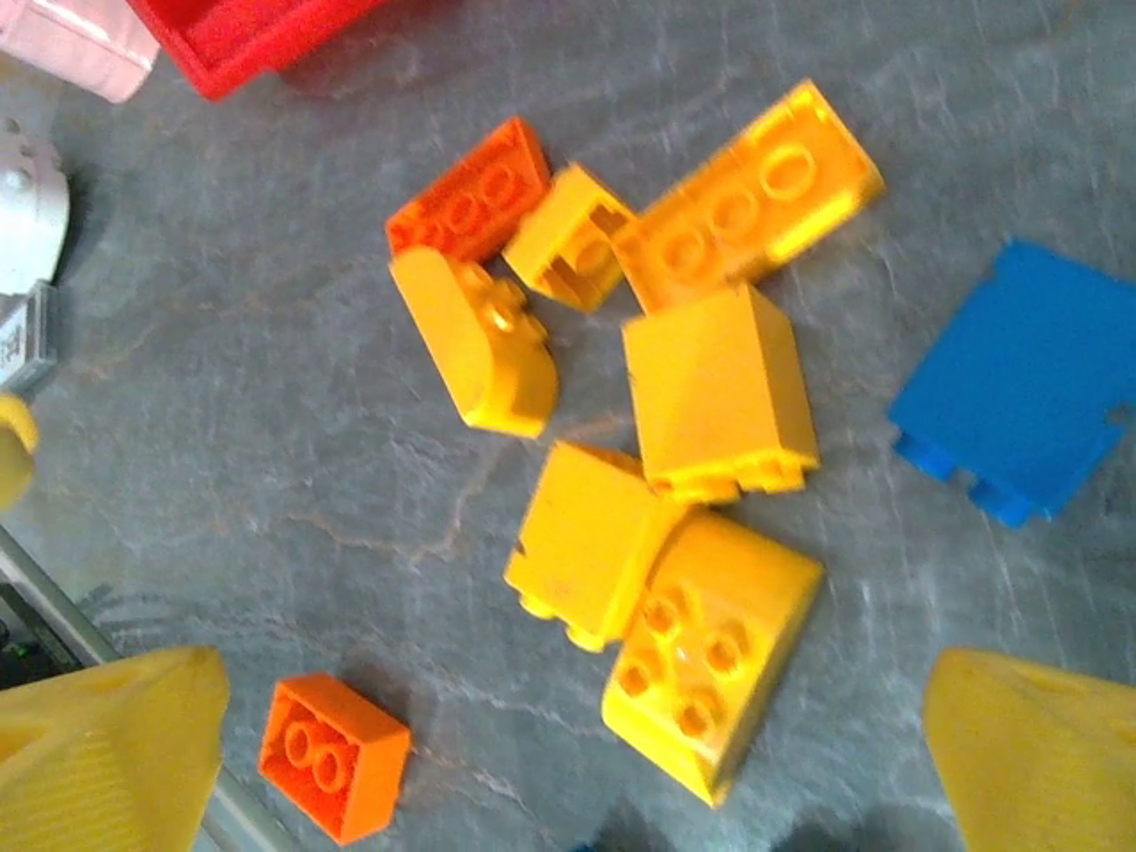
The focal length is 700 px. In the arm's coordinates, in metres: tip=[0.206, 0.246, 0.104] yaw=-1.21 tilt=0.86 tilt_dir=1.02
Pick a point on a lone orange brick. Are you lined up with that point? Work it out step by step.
Lone orange brick: at (334, 755)
Spot straight below the gripper: (765, 633)
Error right in the picture ≈ -0.140 m
Error up in the picture ≈ -0.046 m
Picture right, in the arm's axes = (cos(yaw), sin(yaw)) = (cos(-1.21), sin(-1.21)) = (0.353, -0.936)
Picture up, in the arm's axes = (-sin(yaw), cos(yaw)) = (0.936, 0.353)
Move = error right × picture right + error up × picture up = -0.140 × (0.353, -0.936) + (-0.046) × (0.936, 0.353) = (-0.092, 0.115) m
New position = tip + move = (0.206, 0.246) + (-0.092, 0.115) = (0.114, 0.361) m
Length of the move = √((-0.092)² + 0.115²) = 0.147 m
Lined up (within 0.02 m)? 0.147 ≥ 0.02, so no
